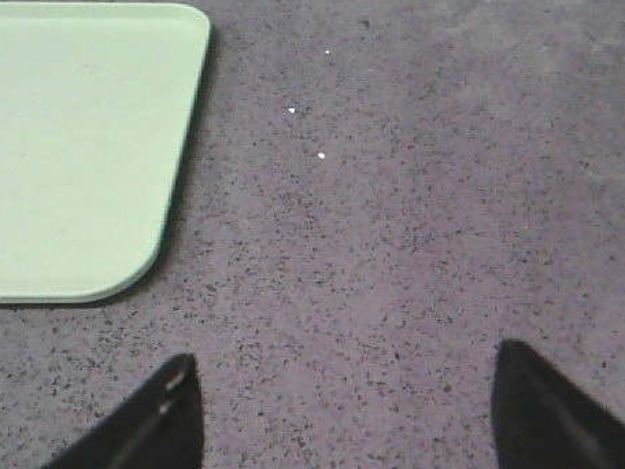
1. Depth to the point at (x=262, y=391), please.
Looks like 0.305 meters.
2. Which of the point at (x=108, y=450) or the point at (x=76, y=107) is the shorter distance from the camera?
the point at (x=108, y=450)
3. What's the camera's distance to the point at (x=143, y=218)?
Around 0.370 meters.
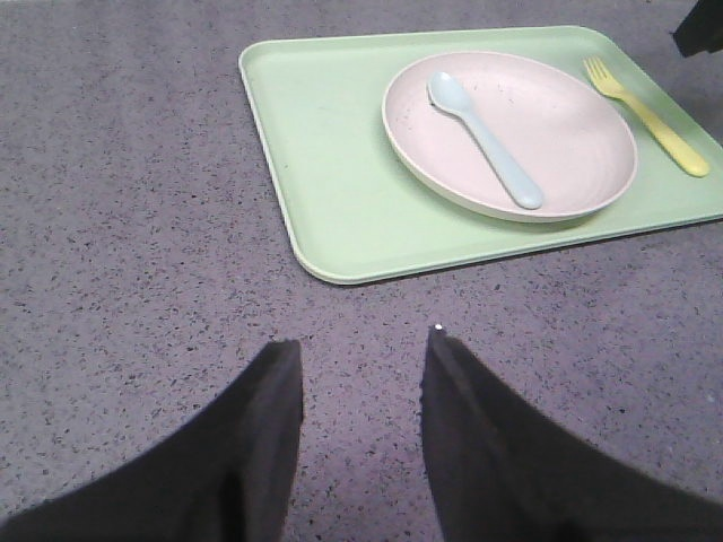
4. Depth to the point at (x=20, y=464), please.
Looks like 0.262 meters.
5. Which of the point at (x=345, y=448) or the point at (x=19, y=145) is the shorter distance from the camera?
the point at (x=345, y=448)
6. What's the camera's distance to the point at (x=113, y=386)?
Around 0.291 meters.
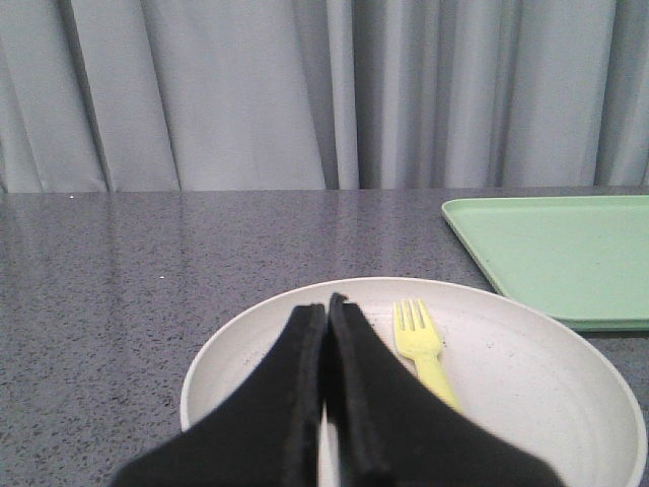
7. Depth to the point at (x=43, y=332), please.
Looks like 0.330 meters.
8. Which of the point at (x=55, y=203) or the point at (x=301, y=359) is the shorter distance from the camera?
the point at (x=301, y=359)
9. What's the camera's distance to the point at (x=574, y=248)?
Around 0.441 meters.
